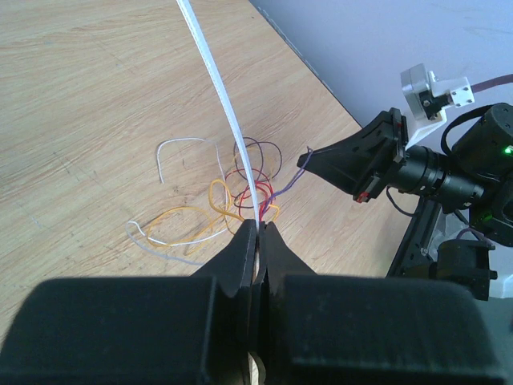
Operator: Calculate the distance from point (169, 260) to point (232, 34).
A: 470 mm
B: 1922 mm
C: 3887 mm
D: 951 mm
Robot: A
Operator: Depth estimate for point (231, 98), please.
A: 555 mm
B: 284 mm
Robot: A
Operator: What's the camera's distance to point (400, 117)?
A: 165 mm
B: 361 mm
Robot: B
Operator: Tell me which of point (232, 34) and point (169, 260) sits nearer to the lens.
A: point (169, 260)
B: point (232, 34)
Robot: A
Operator: Guess how far point (247, 250) is from the lens.
A: 52 mm
B: 102 mm
Robot: B
Operator: depth of point (182, 48)
A: 545 mm
B: 369 mm
Robot: A
